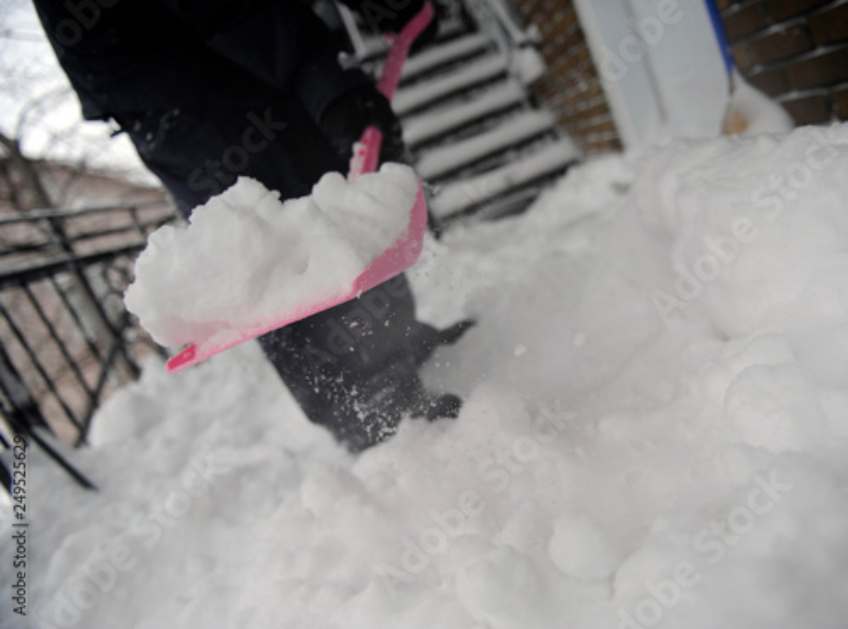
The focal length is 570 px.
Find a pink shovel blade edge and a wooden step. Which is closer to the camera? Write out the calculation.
Pink shovel blade edge: pixel (360, 283), depth ≈ 76.3 cm
Wooden step: pixel (504, 178), depth ≈ 242.9 cm
Compare the depths: 76.3 < 242.9
Closer: pink shovel blade edge
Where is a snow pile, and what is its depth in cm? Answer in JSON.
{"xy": [265, 253], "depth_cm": 76.3}
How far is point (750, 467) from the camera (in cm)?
63.0
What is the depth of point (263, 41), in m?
0.971
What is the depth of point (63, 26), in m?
0.929
